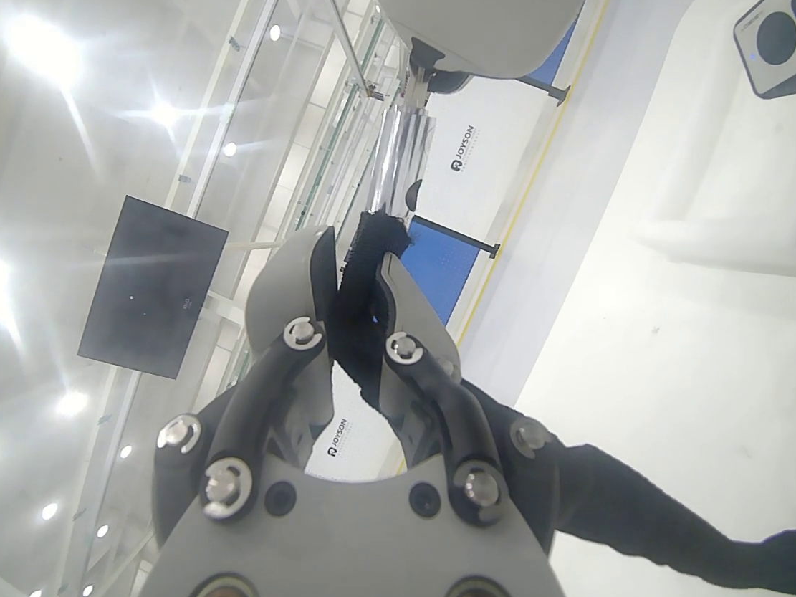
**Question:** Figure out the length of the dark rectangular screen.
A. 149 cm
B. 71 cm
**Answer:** A

